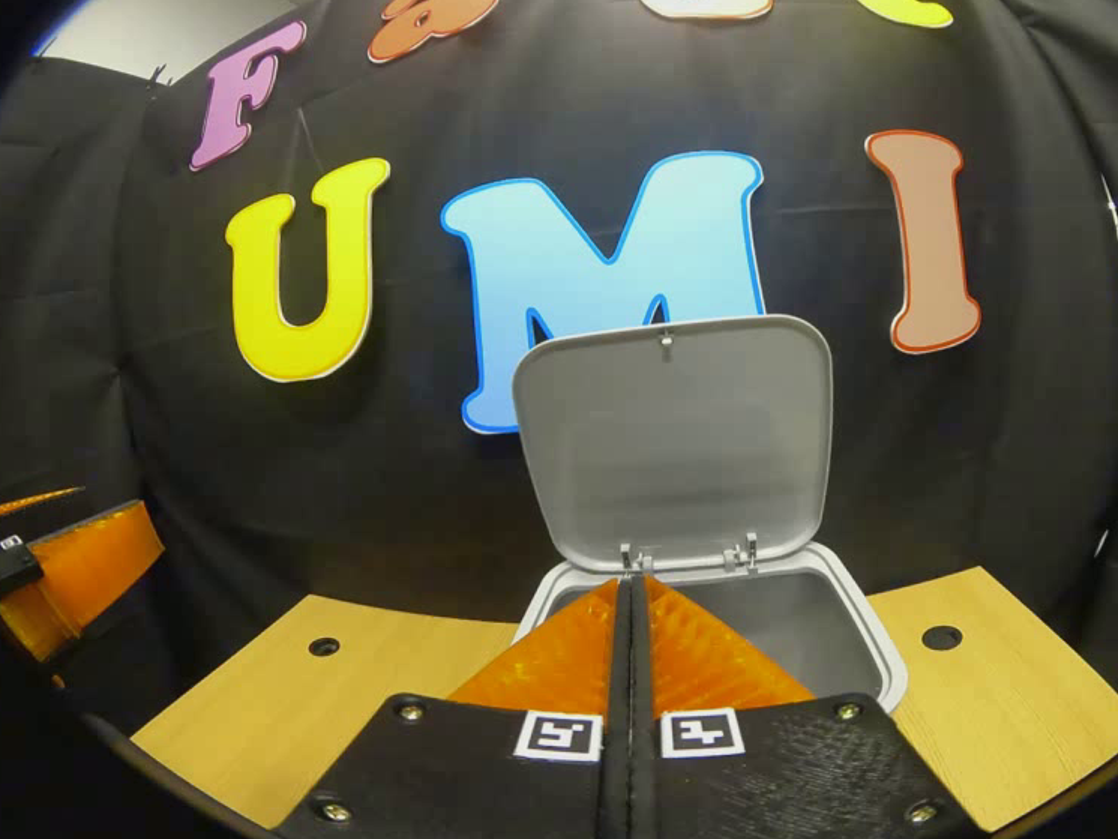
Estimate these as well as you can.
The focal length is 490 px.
The true width of the lid is 18.6 cm.
Relative to the camera, the lid sits at a depth of 27.9 cm.
